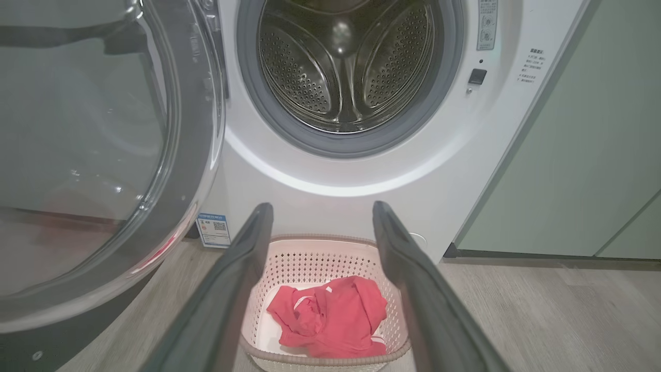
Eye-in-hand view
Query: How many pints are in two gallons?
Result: 16 pints
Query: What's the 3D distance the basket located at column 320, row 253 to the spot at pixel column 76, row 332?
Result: 0.411 m.
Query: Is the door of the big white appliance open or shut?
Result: Wide open
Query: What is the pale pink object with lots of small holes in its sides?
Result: It is a laundry basket.
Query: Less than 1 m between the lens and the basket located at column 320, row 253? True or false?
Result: True.
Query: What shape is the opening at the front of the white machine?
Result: The opening is round.
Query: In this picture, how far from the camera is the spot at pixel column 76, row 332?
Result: 0.233 m.
